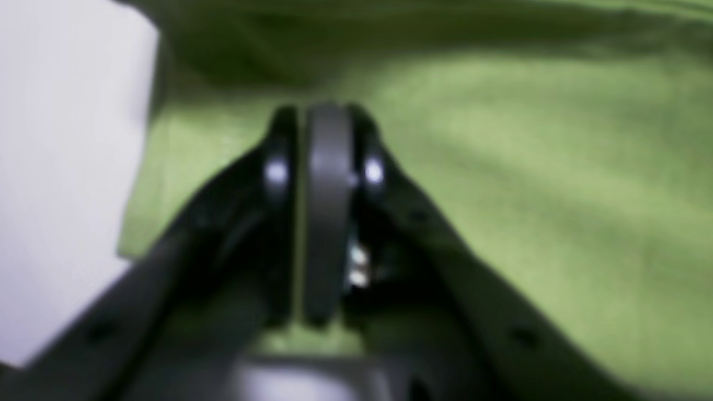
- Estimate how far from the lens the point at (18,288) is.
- 0.133 m
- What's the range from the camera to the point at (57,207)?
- 0.131 m
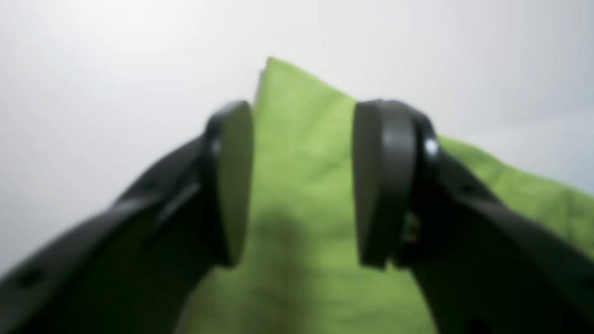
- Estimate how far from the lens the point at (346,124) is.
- 0.203 m
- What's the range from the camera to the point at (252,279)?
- 0.180 m
